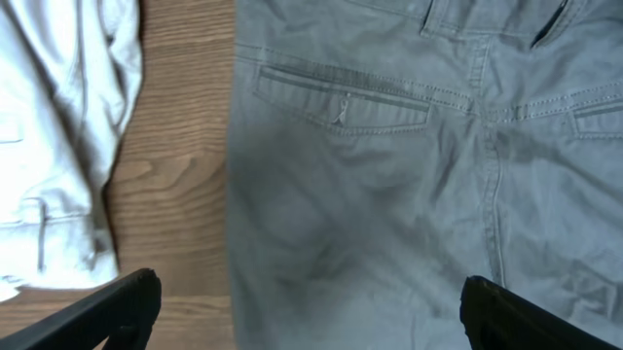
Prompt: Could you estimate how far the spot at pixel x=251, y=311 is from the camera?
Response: 27.8 cm

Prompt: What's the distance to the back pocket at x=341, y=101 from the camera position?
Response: 24.7 cm

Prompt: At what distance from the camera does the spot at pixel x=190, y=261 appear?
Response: 27.6 cm

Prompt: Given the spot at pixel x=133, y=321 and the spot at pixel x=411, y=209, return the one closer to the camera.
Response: the spot at pixel x=133, y=321

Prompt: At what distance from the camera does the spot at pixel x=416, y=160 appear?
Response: 24.9 cm

